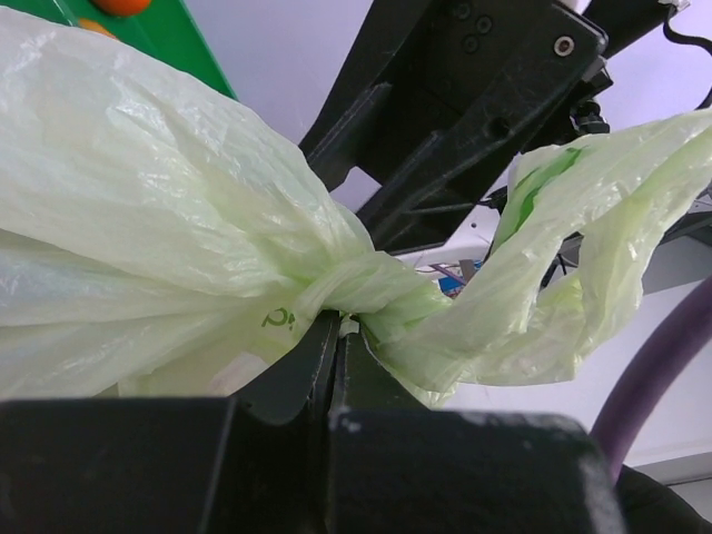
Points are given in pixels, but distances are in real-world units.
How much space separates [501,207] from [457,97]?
37.1 cm

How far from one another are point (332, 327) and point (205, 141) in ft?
0.193

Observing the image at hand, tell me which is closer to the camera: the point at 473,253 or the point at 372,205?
the point at 372,205

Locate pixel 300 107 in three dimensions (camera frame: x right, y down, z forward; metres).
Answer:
(-0.083, -0.260, 0.690)

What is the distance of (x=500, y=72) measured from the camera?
14.9 centimetres

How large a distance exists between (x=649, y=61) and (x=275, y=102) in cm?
59.0

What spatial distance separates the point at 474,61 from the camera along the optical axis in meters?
0.167

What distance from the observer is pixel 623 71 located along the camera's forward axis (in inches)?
27.03

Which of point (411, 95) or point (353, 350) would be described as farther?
point (411, 95)

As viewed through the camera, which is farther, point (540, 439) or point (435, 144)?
point (435, 144)

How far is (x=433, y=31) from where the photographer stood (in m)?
0.170

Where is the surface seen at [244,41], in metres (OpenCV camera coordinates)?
(-0.157, -0.329, 0.621)

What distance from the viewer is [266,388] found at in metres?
0.082

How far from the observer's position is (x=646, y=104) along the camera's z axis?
2.389 ft

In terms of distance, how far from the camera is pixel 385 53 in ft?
0.534

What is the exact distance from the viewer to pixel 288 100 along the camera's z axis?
0.682 metres
